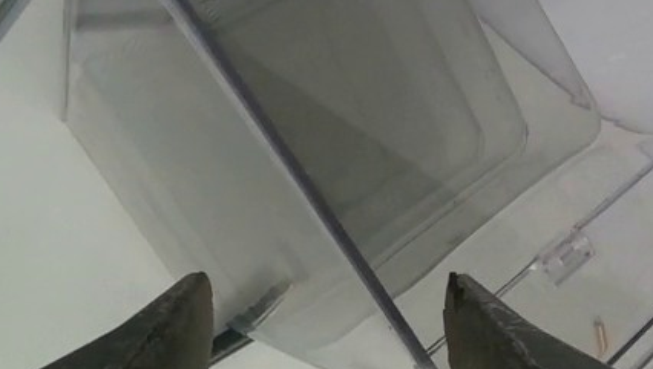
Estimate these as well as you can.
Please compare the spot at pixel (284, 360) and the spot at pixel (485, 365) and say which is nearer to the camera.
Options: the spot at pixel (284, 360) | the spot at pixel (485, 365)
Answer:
the spot at pixel (485, 365)
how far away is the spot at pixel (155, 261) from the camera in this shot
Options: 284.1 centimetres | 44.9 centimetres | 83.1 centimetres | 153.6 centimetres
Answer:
44.9 centimetres
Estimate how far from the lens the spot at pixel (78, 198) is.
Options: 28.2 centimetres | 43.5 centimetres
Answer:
43.5 centimetres
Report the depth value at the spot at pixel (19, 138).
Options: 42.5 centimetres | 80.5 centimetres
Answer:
42.5 centimetres
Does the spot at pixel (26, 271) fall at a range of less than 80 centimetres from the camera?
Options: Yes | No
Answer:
Yes
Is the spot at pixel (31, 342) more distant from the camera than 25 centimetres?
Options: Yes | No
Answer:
Yes
